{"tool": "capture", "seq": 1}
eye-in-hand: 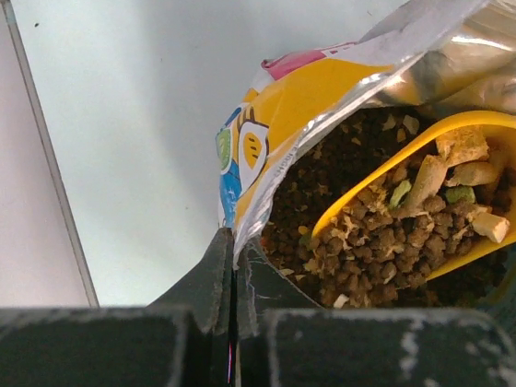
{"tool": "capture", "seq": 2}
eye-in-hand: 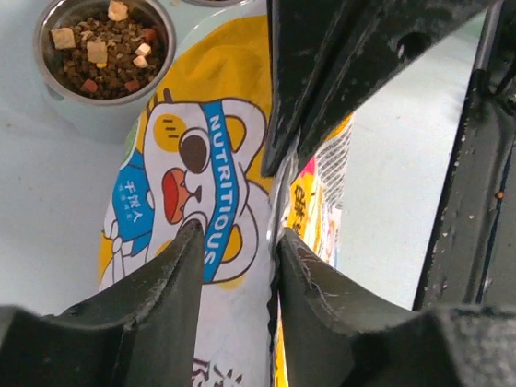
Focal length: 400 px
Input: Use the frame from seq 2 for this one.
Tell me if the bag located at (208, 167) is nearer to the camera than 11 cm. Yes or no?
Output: no
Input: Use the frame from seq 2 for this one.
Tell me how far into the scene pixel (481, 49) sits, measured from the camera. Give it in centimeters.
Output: 50
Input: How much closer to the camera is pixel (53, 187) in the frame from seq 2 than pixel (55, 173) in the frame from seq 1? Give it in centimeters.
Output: 10
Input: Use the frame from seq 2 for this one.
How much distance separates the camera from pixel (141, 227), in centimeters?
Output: 25
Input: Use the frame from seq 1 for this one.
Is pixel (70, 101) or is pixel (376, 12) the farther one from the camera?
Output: pixel (70, 101)
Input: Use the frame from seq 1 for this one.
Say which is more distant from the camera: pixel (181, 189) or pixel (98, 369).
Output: pixel (181, 189)
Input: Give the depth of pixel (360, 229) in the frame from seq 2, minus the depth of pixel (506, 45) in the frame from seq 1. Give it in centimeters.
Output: 27
